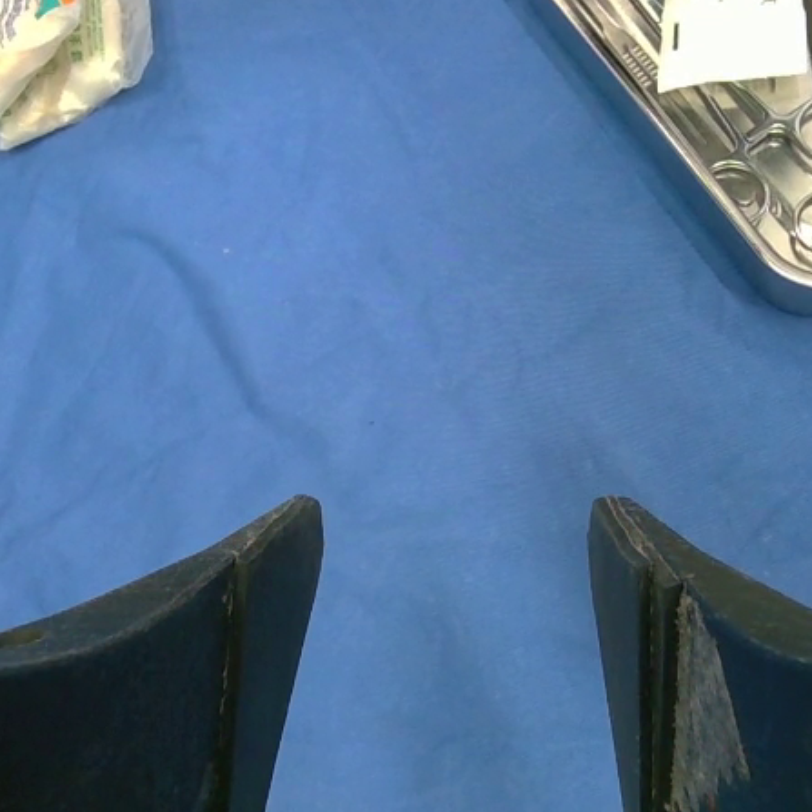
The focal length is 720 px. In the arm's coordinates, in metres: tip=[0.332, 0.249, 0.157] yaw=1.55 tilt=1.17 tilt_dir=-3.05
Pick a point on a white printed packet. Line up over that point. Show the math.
White printed packet: at (0, 31)
Spot straight below the gripper: (546, 564)
Offset right in the image: about -0.254 m
Offset up in the image: about 0.257 m
Image right, in the arm's axes = (cos(yaw), sin(yaw)) = (cos(1.55), sin(1.55)) = (0.021, 1.000)
Image up, in the arm's axes = (-sin(yaw), cos(yaw)) = (-1.000, 0.021)
Move = offset right * image right + offset up * image up = -0.254 * (0.021, 1.000) + 0.257 * (-1.000, 0.021) = (-0.262, -0.249) m
Target = tip + move = (0.332, 0.249) + (-0.262, -0.249) = (0.070, 0.000) m
Distance to move = sqrt((-0.262)^2 + (-0.249)^2) = 0.361 m
Already lined up (within 0.02 m)? 0.361 >= 0.02, so no
